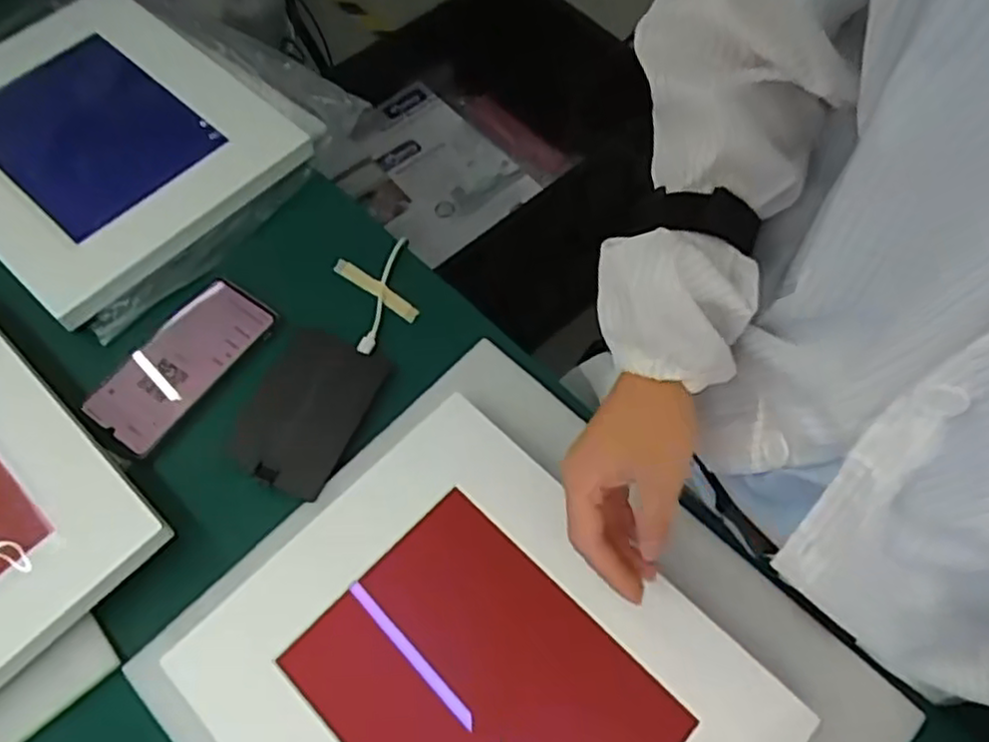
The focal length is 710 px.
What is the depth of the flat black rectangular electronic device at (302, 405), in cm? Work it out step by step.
Edges: (344, 341), (264, 481)
Real size parallel to the image plane ~ 11.8 cm
Size in pixels = sqrt((344 - 264)**2 + (481 - 341)**2) = 161 px
Distance = focal length * real size / size in pixels = 710 * 11.8 / 161 = 52.0 cm
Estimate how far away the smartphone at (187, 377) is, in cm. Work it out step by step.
Edges: (247, 294), (111, 433)
Real size parallel to the image plane ~ 14.7 cm
Size in pixels = sqrt((247 - 111)**2 + (433 - 294)**2) = 194 px
Distance = focal length * real size / size in pixels = 710 * 14.7 / 194 = 53.8 cm
